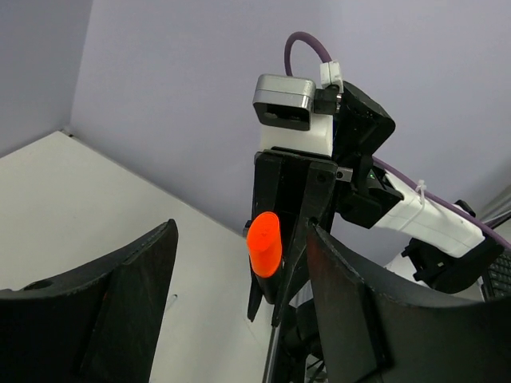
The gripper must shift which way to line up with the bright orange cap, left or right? right
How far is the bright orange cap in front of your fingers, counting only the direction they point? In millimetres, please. 18
